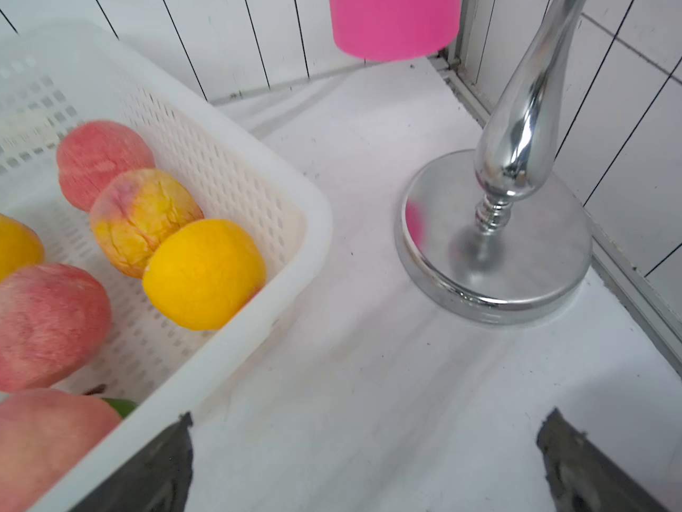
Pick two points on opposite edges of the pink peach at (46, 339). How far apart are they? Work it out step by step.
True size ~ 6.6 cm
Opposite edges: (6, 278), (70, 374)
Size in pixels = sqrt((70 - 6)**2 + (374 - 278)**2) = 115 px
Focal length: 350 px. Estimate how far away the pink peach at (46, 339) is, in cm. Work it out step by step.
Depth = focal length * true size / size in pixels = 350 * 6.6 / 115 = 20.1 cm
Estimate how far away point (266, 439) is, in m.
0.214
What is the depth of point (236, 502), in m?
0.198
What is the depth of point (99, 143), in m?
0.276
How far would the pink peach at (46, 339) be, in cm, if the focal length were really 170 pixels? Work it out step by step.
Depth = focal length * true size / size in pixels = 170 * 6.6 / 115 = 9.8 cm
